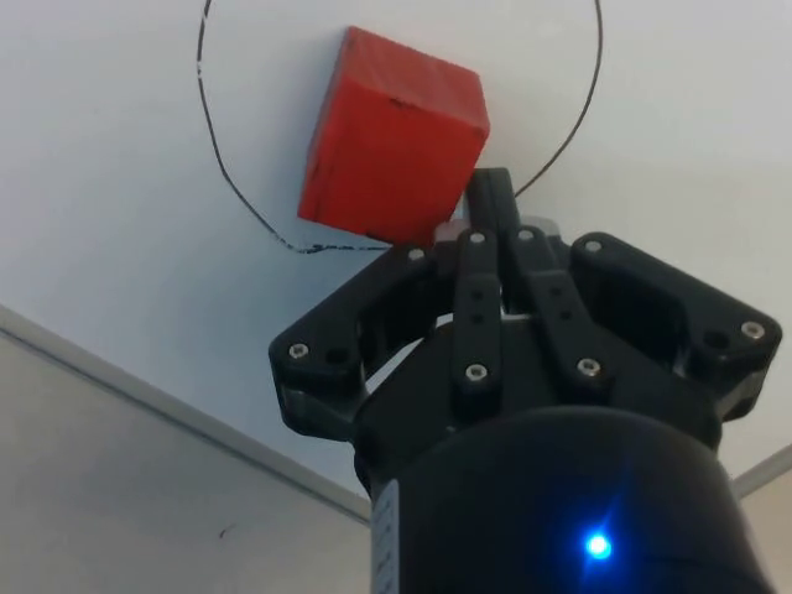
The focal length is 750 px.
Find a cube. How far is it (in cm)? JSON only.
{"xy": [390, 136], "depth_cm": 22.6}
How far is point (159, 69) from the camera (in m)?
0.272
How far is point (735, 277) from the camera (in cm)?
33.7
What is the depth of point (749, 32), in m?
0.268
